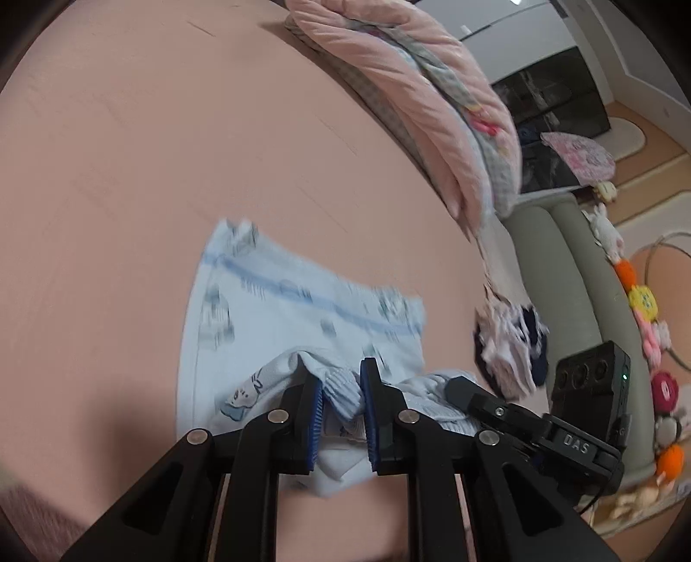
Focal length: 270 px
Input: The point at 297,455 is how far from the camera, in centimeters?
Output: 6.3 cm
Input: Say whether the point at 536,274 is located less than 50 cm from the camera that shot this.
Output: no
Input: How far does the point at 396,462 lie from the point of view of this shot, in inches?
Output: 2.5 in
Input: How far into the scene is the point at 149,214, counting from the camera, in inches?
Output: 6.3 in
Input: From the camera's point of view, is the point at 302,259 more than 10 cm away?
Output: yes
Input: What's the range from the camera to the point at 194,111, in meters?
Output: 0.211 m
